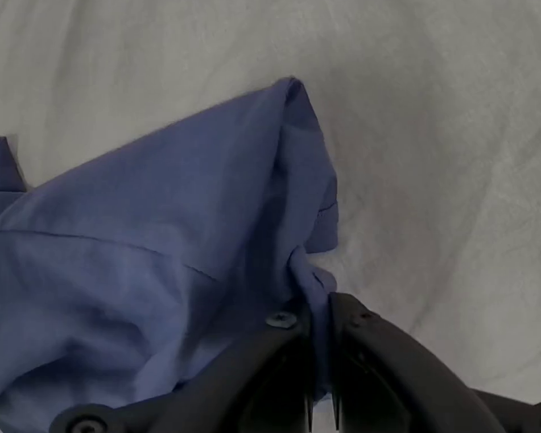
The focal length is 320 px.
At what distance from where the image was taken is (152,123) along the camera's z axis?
6.24 inches

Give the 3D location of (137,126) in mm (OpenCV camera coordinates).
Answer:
(-72, -45, 161)

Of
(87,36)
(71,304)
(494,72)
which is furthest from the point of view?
(87,36)

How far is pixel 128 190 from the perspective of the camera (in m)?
0.148

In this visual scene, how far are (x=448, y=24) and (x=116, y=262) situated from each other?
20.9 centimetres

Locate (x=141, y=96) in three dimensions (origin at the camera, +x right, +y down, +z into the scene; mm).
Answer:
(-74, -63, 163)

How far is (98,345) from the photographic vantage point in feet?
0.510

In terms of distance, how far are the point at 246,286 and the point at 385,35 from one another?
0.138 metres

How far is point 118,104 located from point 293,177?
4.45 inches

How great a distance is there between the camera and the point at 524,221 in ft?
0.367

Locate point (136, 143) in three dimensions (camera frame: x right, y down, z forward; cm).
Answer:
(-7.0, -3.5, 15.6)

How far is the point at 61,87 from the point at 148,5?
0.081 meters

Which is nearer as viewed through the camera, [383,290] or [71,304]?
[383,290]

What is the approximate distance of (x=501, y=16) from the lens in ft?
0.407

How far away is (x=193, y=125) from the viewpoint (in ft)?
0.477

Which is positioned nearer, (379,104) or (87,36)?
(379,104)

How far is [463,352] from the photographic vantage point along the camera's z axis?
11.1 cm

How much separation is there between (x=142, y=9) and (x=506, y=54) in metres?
0.226

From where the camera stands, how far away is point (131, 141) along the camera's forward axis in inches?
6.30

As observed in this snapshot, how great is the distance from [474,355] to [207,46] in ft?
0.650

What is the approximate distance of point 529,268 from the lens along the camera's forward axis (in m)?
0.109

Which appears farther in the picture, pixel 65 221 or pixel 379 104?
pixel 65 221

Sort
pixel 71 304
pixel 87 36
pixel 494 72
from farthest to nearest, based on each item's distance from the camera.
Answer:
1. pixel 87 36
2. pixel 71 304
3. pixel 494 72
